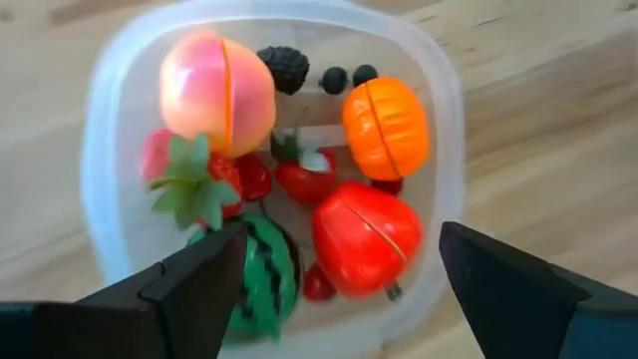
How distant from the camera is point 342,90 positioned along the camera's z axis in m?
0.185

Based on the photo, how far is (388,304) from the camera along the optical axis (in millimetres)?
221

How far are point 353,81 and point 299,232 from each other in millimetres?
93

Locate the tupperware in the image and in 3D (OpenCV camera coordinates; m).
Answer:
(442, 140), at (0.079, -0.028, 0.211)

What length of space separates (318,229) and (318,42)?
4.13 inches

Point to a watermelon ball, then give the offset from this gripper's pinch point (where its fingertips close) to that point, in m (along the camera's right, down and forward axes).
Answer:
[261,284], offset (-0.034, 0.022, 0.021)

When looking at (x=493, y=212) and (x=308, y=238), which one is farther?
(x=493, y=212)

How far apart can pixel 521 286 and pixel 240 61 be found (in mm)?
120

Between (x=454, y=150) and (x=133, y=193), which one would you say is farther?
(x=454, y=150)

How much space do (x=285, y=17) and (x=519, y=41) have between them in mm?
155

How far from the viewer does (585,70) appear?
0.226 m

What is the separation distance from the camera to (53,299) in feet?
0.577

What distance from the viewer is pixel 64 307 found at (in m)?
0.039

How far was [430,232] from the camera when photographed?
219mm

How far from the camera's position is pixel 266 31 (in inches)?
6.82

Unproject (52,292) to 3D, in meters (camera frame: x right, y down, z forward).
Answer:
(-0.143, 0.059, 0.170)

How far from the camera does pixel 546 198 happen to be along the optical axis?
9.37 inches

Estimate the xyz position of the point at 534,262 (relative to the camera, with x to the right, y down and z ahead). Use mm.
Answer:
(51, 19, 76)

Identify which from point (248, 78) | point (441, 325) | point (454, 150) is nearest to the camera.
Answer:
point (248, 78)
